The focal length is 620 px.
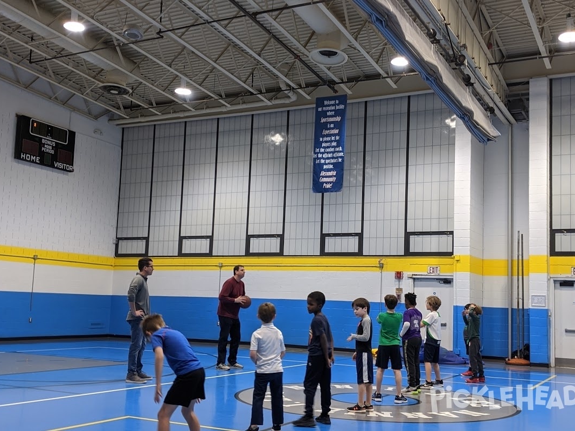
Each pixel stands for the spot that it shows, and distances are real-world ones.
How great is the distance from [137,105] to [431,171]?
11.4m

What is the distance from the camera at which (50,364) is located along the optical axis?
13.0 m

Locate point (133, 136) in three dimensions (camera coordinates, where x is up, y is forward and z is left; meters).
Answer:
(3.00, 23.60, 5.86)

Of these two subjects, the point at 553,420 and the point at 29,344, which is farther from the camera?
the point at 29,344

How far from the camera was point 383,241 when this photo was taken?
61.0 feet

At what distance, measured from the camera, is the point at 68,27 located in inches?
584

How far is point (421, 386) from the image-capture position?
11.1m

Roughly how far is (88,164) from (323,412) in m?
17.0

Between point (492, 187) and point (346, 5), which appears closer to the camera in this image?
point (346, 5)

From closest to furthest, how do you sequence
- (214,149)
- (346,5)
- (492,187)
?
(346,5), (492,187), (214,149)

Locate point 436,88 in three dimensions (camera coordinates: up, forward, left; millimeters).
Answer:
(2589, 12529, -3035)

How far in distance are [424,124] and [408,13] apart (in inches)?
214

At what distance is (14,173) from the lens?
1953 cm

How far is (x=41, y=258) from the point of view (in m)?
20.4

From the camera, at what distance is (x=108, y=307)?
23.0 m

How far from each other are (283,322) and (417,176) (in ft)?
20.4

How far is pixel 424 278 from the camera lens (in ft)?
59.0

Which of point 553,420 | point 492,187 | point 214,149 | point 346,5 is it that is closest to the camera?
point 553,420

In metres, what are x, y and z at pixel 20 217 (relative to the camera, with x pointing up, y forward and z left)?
(-0.08, 19.75, 8.48)

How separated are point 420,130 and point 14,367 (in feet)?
41.3

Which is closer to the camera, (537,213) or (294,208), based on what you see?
(537,213)

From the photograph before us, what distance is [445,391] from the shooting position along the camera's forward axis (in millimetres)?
10729

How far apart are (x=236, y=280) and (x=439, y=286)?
705cm
